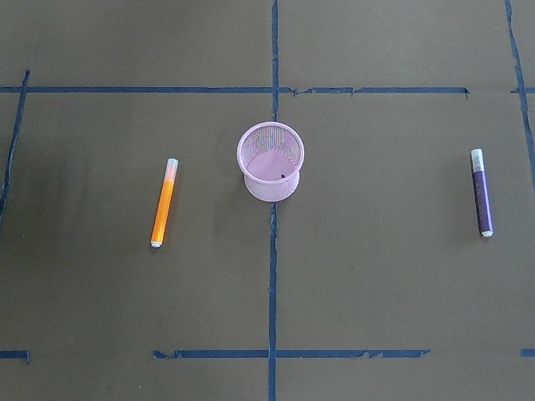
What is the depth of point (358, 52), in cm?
92.8
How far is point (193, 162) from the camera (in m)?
0.853
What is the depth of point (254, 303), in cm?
78.3
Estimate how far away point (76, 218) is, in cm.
82.1
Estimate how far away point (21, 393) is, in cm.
73.8
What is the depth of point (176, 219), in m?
0.822
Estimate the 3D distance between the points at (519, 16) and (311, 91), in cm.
38.3
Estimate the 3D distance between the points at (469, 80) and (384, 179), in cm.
22.3
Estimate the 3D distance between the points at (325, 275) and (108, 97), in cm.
43.9
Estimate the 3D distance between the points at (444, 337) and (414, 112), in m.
0.342
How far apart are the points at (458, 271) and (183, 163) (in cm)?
43.6
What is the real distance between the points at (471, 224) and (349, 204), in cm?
18.1
